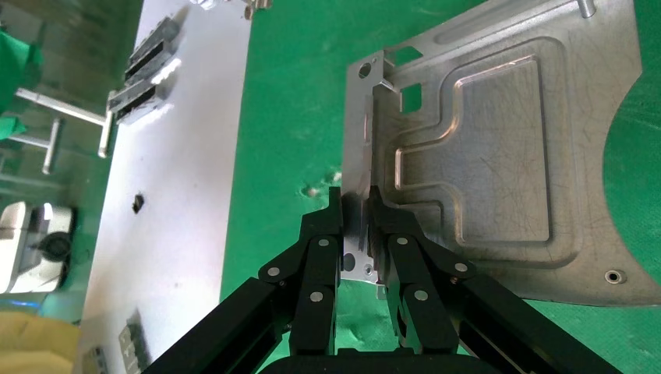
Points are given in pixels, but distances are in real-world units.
straight-line distance the point at (176, 318) to the point at (387, 125) ... 28.5 centimetres
more distant of the point at (180, 316) / the point at (389, 160) ... The point at (180, 316)
the point at (387, 125) compared to the point at (139, 356), nearer ... The point at (387, 125)
excess range of the point at (176, 318) relative to the point at (389, 125) ... 15.4 centimetres
the point at (180, 316) ↔ the point at (389, 160) distance ... 27.1 centimetres
